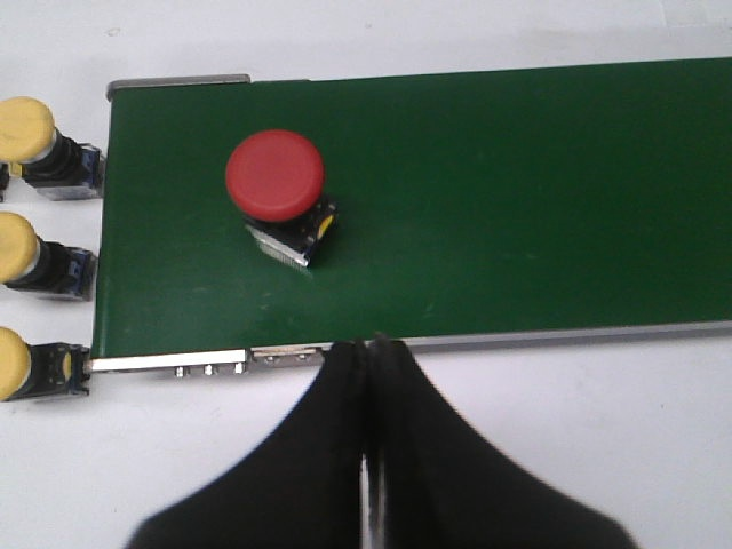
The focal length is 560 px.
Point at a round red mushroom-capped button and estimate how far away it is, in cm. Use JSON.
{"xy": [276, 172], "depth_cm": 23.2}
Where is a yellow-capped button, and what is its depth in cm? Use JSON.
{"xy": [26, 119], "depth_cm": 29.9}
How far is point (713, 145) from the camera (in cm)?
30.4
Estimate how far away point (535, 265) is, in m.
0.285
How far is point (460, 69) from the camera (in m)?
0.396
